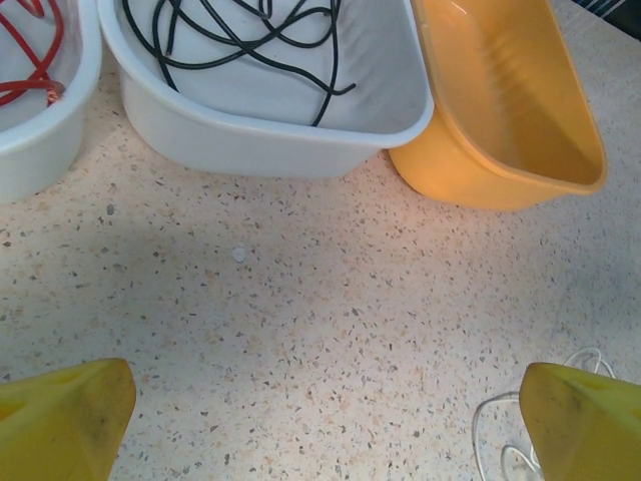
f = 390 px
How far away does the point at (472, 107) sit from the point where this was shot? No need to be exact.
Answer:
33 centimetres
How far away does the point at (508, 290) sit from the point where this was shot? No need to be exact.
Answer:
28 centimetres
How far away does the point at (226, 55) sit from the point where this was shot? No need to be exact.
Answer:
24 centimetres
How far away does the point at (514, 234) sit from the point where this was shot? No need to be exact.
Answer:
31 centimetres
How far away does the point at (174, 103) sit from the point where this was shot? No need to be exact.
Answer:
14 centimetres
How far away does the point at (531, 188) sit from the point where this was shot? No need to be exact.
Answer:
24 centimetres
